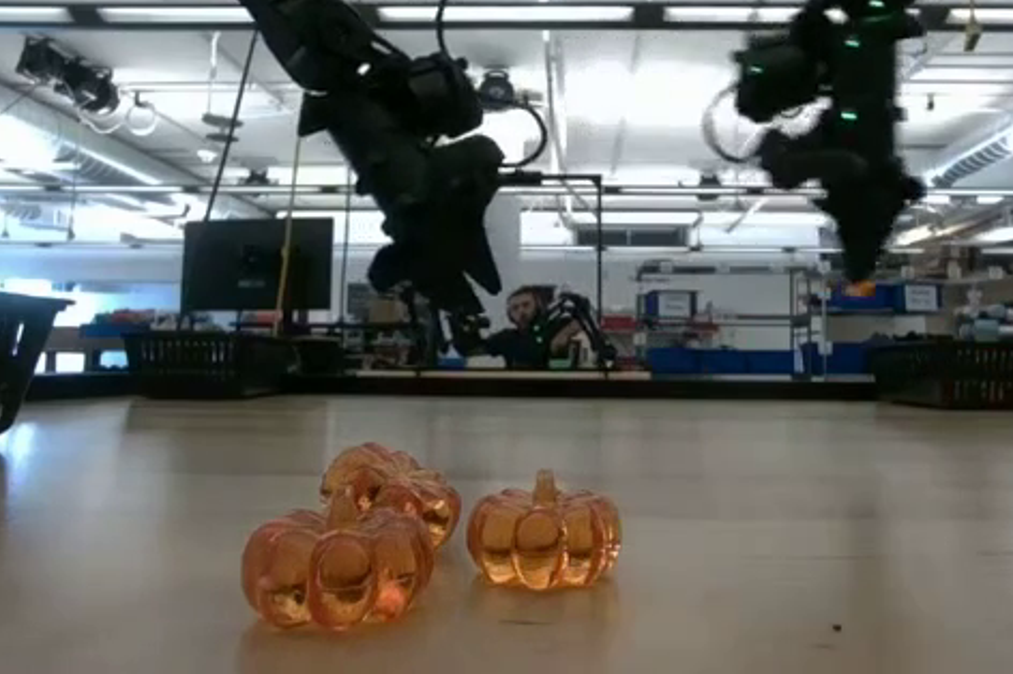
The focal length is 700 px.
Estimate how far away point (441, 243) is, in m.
0.536
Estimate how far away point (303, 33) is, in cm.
53.7
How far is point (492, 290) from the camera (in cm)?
54.7
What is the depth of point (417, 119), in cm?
60.3
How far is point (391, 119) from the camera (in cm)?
57.4
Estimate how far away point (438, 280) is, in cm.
58.4
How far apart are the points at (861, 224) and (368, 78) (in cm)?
42.8
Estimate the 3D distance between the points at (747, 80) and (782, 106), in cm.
3.8
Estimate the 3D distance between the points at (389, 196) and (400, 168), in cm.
2.4
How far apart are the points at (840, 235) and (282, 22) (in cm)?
47.2
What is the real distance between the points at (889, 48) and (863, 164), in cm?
12.3
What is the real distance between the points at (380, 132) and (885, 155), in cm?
40.1
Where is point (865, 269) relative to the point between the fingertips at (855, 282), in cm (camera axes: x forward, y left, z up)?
0.0, -0.9, 1.1
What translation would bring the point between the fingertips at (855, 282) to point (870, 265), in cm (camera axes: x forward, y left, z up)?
-0.2, -1.2, 1.4
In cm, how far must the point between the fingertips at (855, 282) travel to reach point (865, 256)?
2.8
